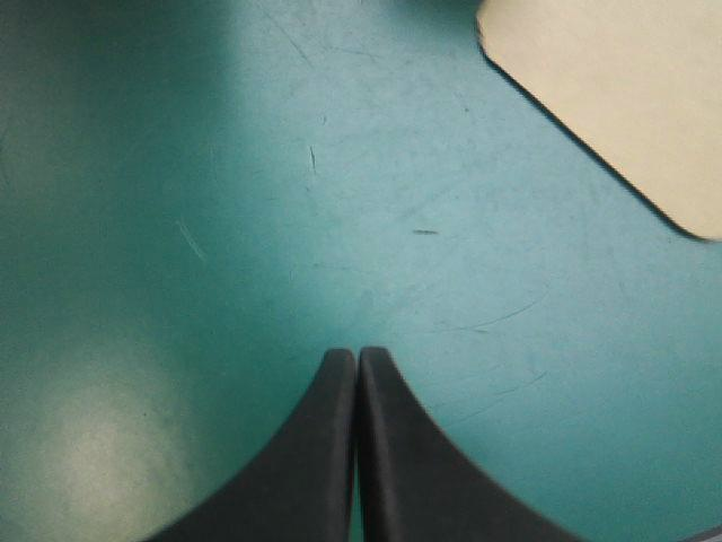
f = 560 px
Question: Estimate the true distance between point (715, 47) and point (377, 150).
(A) 0.258 meters
(B) 0.140 meters
Answer: (B) 0.140 meters

Question: Am I right that point (197, 495) is closer to the camera than point (373, 42), or not?
(A) Yes
(B) No
Answer: (A) Yes

Question: what is distance of point (657, 480) to the camera
(A) 0.189 meters
(B) 0.093 meters
(C) 0.269 meters
(D) 0.133 meters
Answer: (A) 0.189 meters

Question: For this image, determine the depth of point (377, 150).
(A) 0.108 meters
(B) 0.415 meters
(C) 0.814 meters
(D) 0.212 meters
Answer: (D) 0.212 meters

Question: If I'm looking through this camera, how far away is point (475, 200)?
(A) 0.208 meters
(B) 0.439 meters
Answer: (A) 0.208 meters

